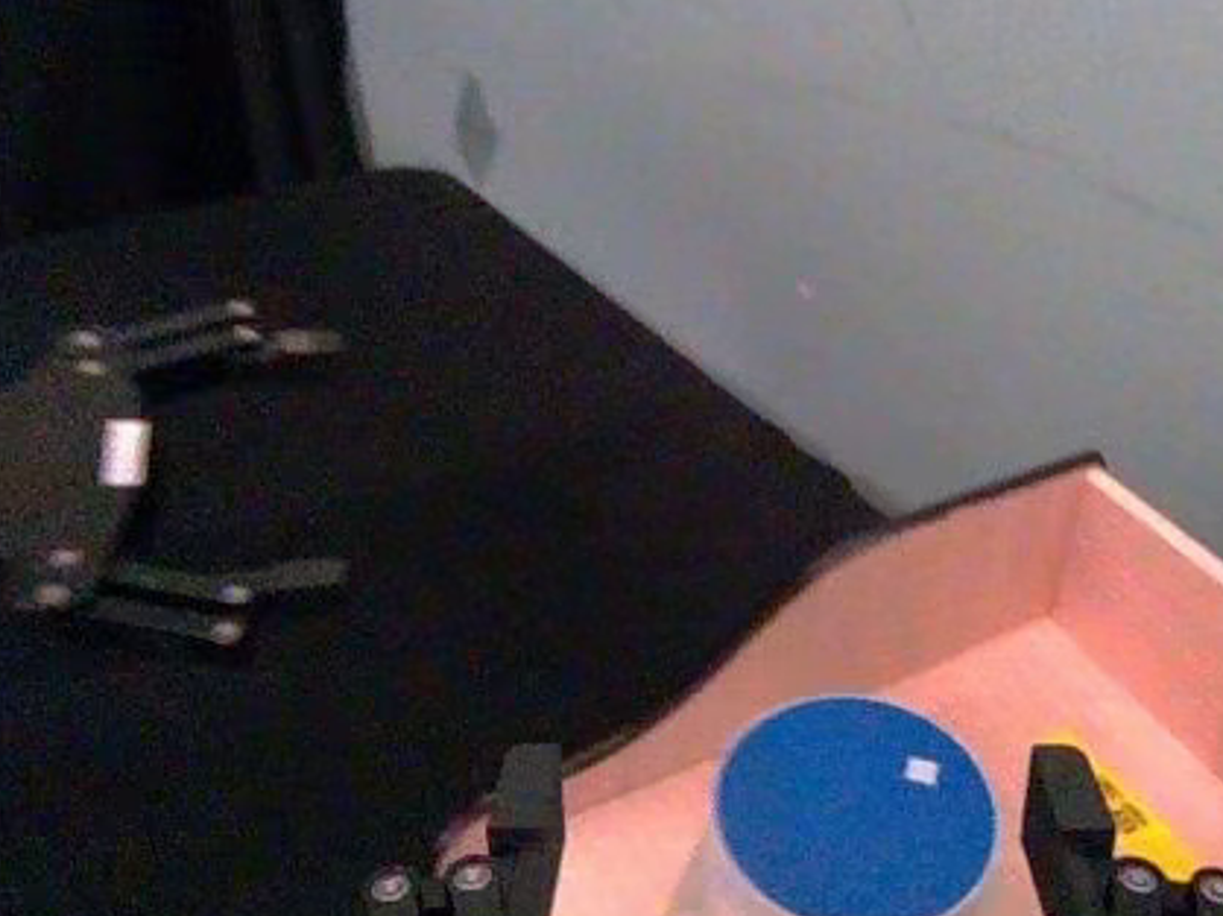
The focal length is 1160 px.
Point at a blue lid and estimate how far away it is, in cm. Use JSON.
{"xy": [855, 812], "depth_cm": 20.7}
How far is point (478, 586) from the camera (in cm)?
46.1
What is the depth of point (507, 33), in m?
0.67
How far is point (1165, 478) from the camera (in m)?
0.38
